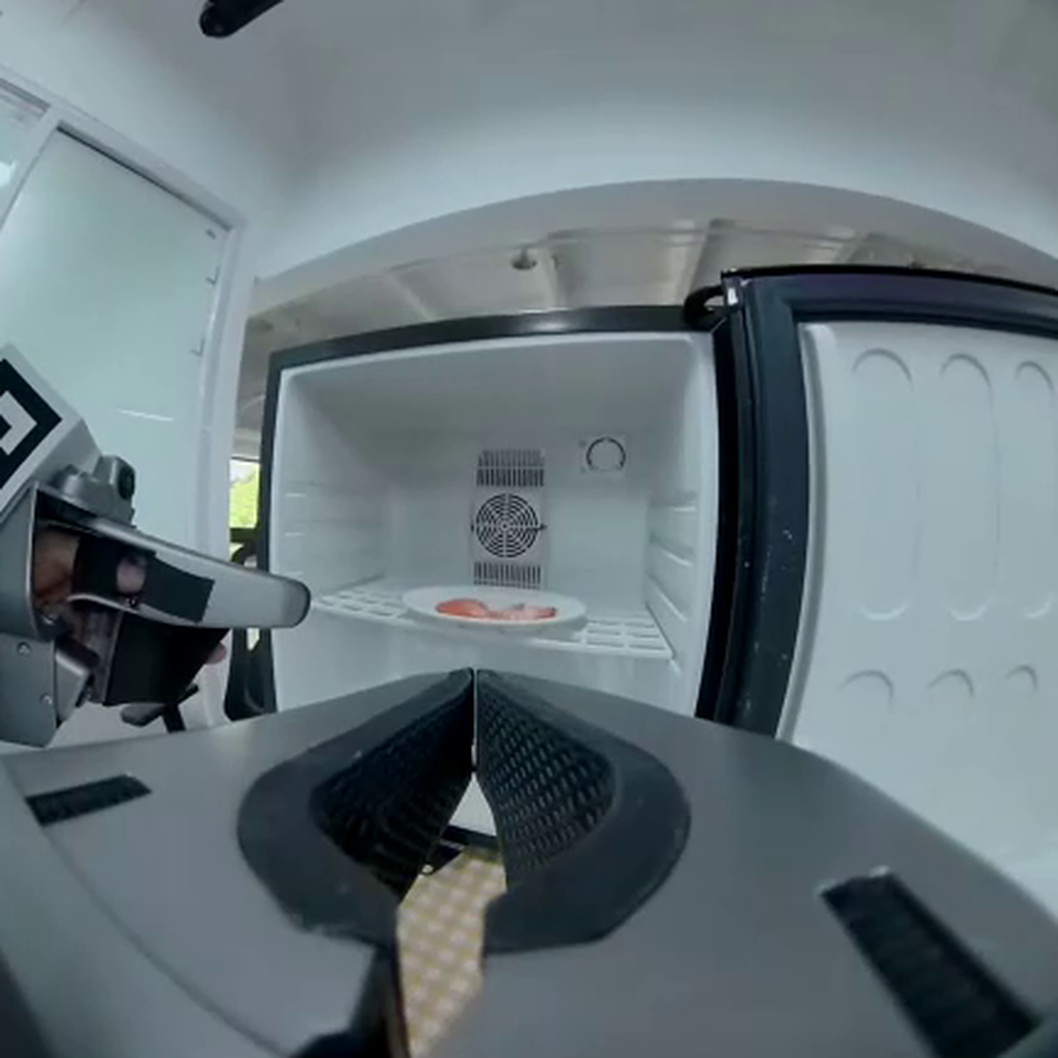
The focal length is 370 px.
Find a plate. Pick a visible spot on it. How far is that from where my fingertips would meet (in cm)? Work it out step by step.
Where the fingertips would meet: pixel (456, 669), depth ≈ 10.7 cm
Plate: pixel (568, 614), depth ≈ 32.0 cm
Ahead = object depth − fingertip depth = 32.0 − 10.7 = 21.3 cm
Right of the fingertips ≈ 8.7 cm
Down from the fingertips ≈ 5.5 cm
Distance = √(ahead² + right² + down²) = √(21.3² + 8.7² + 5.5²) = 23.7 cm
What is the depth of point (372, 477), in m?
0.477
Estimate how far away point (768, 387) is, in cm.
16.4
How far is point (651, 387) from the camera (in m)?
0.291
